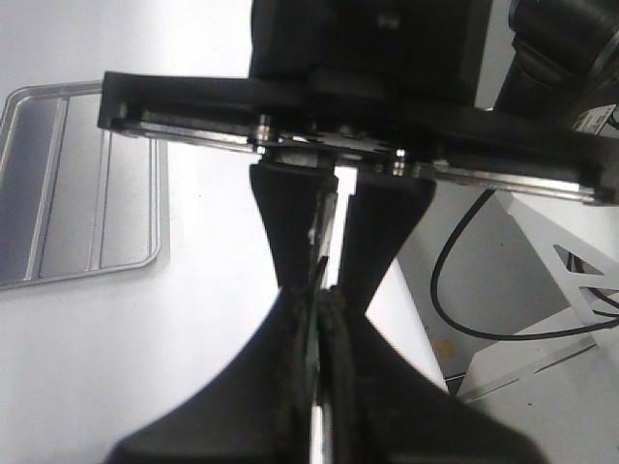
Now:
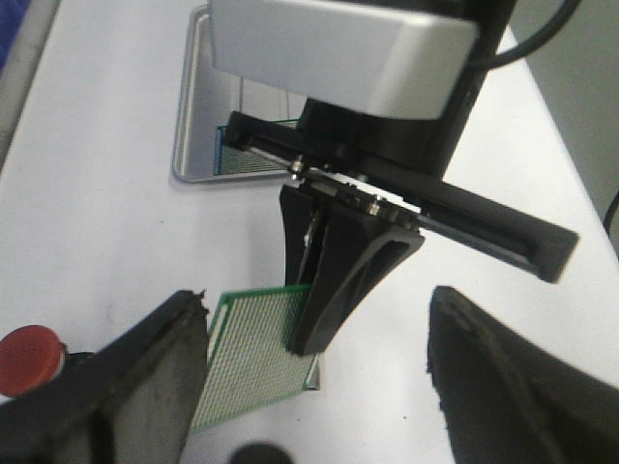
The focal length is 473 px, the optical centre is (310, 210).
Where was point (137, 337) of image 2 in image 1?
on the gripper
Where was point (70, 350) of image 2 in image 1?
out of view
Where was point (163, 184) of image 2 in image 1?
out of view
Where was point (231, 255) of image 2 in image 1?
[18, 379]
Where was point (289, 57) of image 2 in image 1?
out of view
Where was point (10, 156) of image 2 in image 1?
out of view
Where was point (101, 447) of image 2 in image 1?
on the gripper
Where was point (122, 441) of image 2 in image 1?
on the gripper
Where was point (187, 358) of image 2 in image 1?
on the gripper
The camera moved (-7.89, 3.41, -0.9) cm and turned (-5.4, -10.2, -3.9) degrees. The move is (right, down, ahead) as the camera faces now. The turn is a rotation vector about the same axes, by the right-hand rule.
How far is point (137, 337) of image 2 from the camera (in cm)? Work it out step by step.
Same point in image 1: it moves with the camera, so can't triangulate
Depth ≈ 8.8 cm
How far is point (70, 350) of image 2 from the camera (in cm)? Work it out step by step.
Same point in image 1: out of view, so can't triangulate
Depth ≈ 33.2 cm
